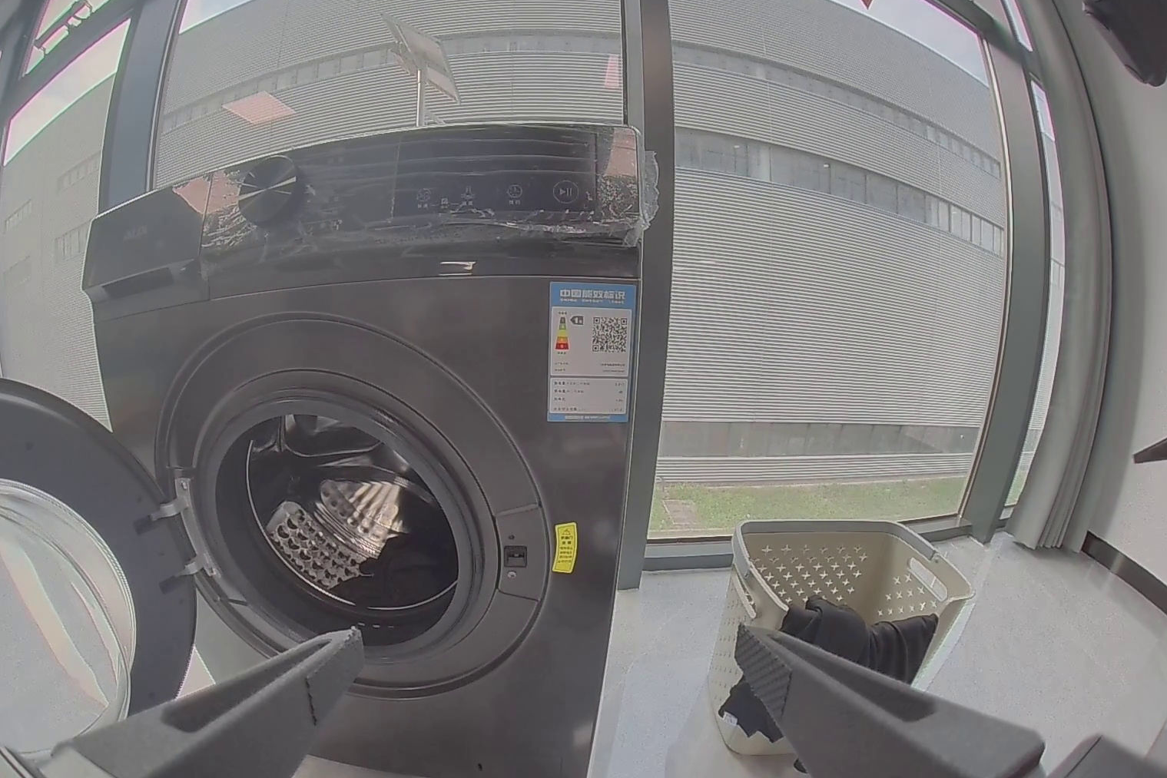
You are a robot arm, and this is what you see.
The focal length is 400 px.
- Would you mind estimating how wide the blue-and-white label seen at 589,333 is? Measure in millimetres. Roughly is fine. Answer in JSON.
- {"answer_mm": 64}
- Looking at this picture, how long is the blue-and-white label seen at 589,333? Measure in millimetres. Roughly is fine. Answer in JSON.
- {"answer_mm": 110}
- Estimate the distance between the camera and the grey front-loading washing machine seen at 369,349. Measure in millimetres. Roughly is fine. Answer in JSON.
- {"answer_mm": 311}
